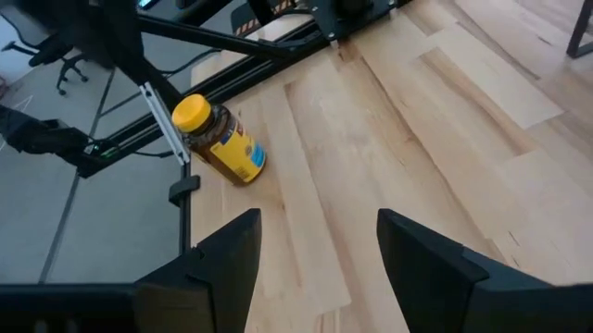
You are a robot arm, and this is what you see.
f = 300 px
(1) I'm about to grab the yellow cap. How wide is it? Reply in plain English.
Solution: Edge to edge, the yellow cap spans 0.045 m.
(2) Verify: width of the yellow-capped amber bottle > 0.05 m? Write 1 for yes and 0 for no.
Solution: 1
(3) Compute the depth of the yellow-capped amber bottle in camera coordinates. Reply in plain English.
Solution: Relative to the camera, the yellow-capped amber bottle sits at a depth of 0.365 m.
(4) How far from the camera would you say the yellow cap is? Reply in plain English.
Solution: The yellow cap lies at roughly 0.352 m from the camera.
